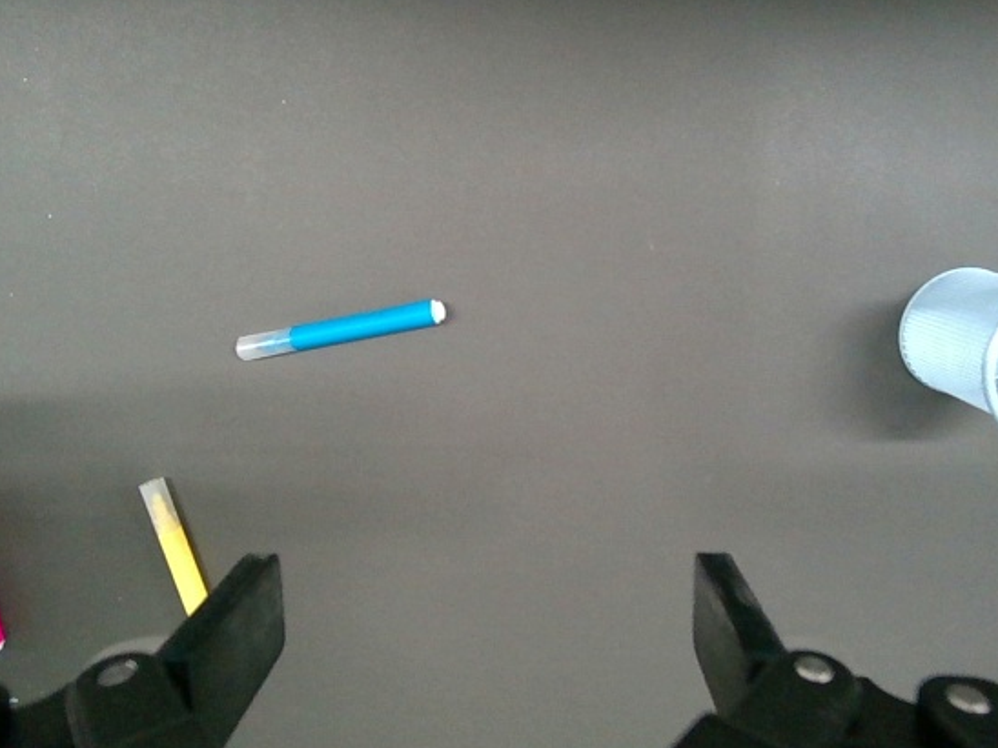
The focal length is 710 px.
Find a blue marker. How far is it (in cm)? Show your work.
Position in the image: (425, 313)
Edge pixels: (236, 351), (445, 310)
Apparent size = √((445 − 236)² + (351 − 310)²) = 213 px
True size ≈ 13.7 cm
Depth = focal length × true size / apparent size = 710 × 13.7 / 213 = 45.7 cm
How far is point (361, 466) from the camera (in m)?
0.464
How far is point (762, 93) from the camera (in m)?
0.427
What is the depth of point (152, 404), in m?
0.457
